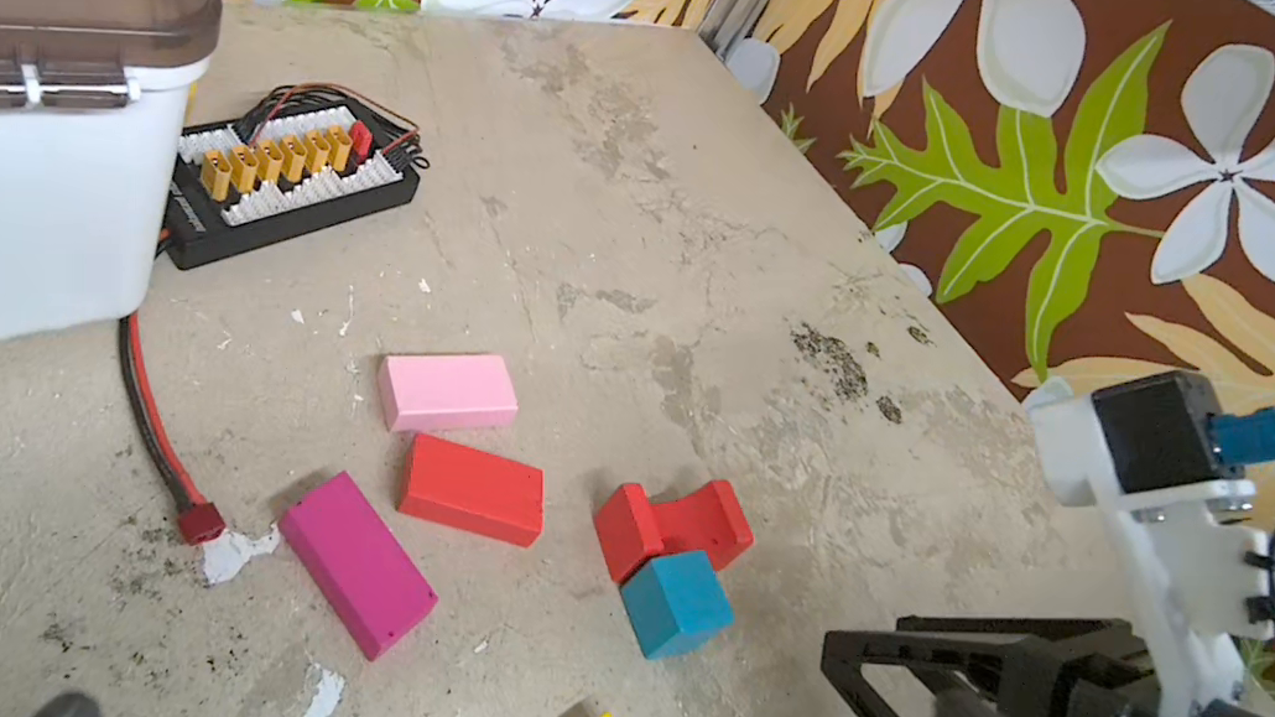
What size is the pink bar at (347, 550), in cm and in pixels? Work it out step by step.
Real size ≈ 6.0 cm
Edges: (307, 495), (406, 633)
Apparent size = √((406 - 307)² + (633 - 495)²) = 170 px
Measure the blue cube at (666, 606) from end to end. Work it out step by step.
Real size ≈ 4.0 cm
Edges: (630, 620), (720, 586)
Apparent size = √((720 - 630)² + (620 - 586)²) = 96 px
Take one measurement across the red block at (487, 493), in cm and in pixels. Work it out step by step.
Real size ≈ 6.0 cm
Edges: (408, 472), (543, 508)
Apparent size = √((543 - 408)² + (508 - 472)²) = 140 px
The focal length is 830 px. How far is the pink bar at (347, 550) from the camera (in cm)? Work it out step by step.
Depth = focal length × real size / apparent size = 830 × 6.0 / 170 = 29.3 cm
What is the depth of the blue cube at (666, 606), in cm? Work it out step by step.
Depth = focal length × real size / apparent size = 830 × 4.0 / 96 = 34.6 cm
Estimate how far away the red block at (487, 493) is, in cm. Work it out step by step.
Depth = focal length × real size / apparent size = 830 × 6.0 / 140 = 35.6 cm
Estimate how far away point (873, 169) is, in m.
0.745
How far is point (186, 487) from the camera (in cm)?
31.0
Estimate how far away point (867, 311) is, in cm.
59.4
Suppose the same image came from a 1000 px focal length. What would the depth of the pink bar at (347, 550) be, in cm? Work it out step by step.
Depth = focal length × real size / apparent size = 1000 × 6.0 / 170 = 35.3 cm
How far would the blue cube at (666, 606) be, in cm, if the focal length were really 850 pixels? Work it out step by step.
Depth = focal length × real size / apparent size = 850 × 4.0 / 96 = 35.4 cm
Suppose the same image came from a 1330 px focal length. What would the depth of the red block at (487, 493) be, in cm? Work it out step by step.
Depth = focal length × real size / apparent size = 1330 × 6.0 / 140 = 57.0 cm
